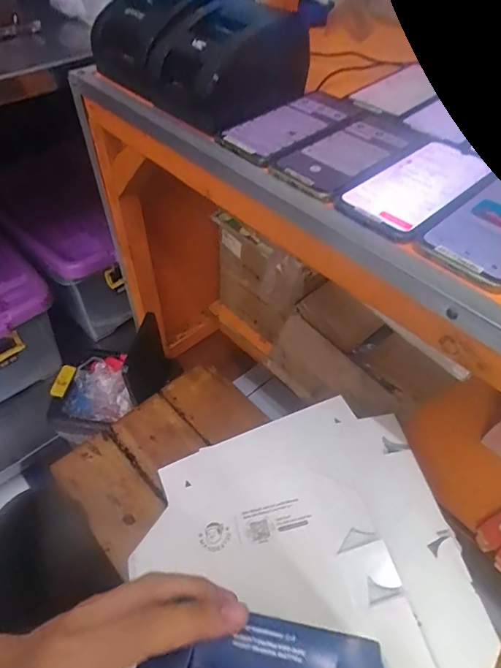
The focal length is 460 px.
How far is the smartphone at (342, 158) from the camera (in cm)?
46.5
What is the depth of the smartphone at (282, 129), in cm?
50.2
